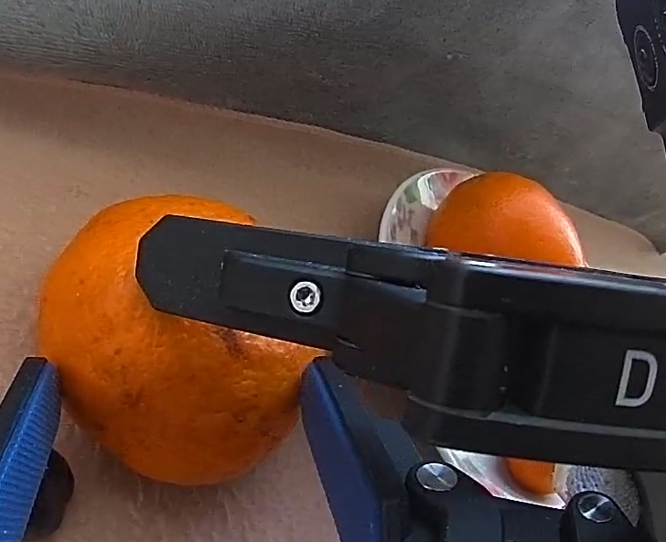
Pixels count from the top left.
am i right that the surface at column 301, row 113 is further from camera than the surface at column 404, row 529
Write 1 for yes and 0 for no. 1
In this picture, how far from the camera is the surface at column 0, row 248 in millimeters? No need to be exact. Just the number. 141
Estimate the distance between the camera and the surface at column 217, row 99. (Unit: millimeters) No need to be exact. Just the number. 200
